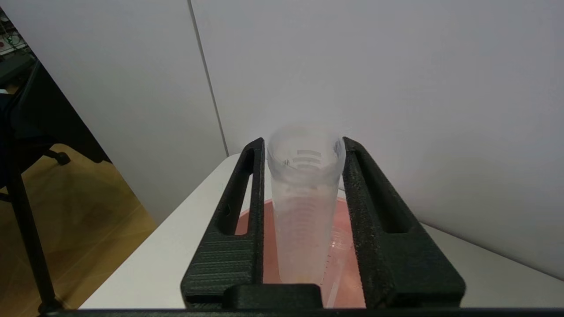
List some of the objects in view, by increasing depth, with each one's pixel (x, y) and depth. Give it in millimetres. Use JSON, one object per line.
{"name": "pink plate", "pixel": [350, 294], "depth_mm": 218}
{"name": "black office chair", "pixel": [38, 116], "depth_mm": 751}

